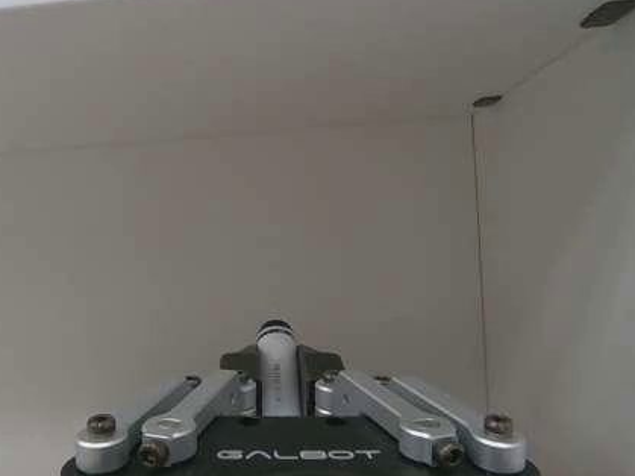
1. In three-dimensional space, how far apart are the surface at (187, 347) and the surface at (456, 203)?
around 16.6 centimetres
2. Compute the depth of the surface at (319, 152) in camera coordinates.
around 32.0 centimetres
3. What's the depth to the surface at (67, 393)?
around 33.1 centimetres
